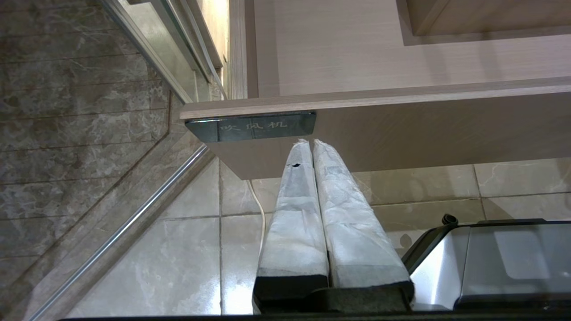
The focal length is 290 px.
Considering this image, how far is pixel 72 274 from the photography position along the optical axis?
0.577 meters

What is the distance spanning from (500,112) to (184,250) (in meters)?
0.589

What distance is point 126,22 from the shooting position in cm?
30.5

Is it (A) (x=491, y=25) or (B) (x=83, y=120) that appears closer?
(A) (x=491, y=25)

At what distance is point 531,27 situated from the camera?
442 mm

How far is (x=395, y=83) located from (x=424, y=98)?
24.6 centimetres

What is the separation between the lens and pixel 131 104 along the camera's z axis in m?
0.678

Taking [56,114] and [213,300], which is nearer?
[213,300]

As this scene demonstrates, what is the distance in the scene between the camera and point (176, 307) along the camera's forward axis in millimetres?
586

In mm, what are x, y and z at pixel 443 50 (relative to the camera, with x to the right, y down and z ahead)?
(244, -181, 439)

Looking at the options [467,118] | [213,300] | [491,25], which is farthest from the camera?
[213,300]

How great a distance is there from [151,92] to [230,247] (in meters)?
0.412

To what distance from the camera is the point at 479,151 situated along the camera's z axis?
0.330 meters

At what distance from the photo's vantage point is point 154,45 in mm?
383

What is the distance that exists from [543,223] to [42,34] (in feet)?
3.646

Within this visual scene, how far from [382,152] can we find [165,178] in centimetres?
48.1

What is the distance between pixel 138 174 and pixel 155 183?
0.050m

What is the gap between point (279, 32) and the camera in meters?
0.448

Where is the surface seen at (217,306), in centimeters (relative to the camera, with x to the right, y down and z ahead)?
(-13.8, 28.3, 58.7)

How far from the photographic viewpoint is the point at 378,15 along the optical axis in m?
0.453

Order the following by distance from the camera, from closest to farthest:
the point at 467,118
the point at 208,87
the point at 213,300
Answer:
the point at 467,118 → the point at 213,300 → the point at 208,87

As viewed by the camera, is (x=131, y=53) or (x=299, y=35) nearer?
(x=299, y=35)

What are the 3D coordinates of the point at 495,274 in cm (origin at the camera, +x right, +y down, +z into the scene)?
(27.6, 14.0, 37.5)
